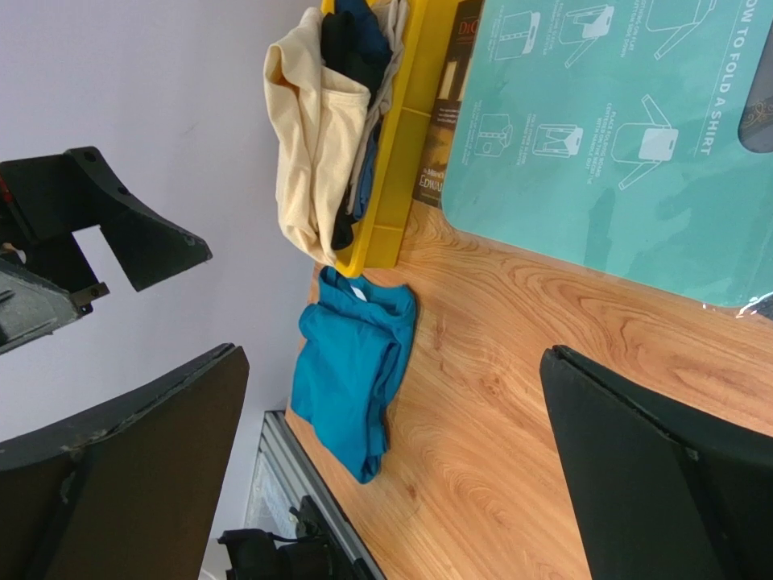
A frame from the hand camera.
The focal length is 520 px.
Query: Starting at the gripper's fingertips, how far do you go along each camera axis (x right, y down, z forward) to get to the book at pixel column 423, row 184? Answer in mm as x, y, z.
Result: 32, -127, 397
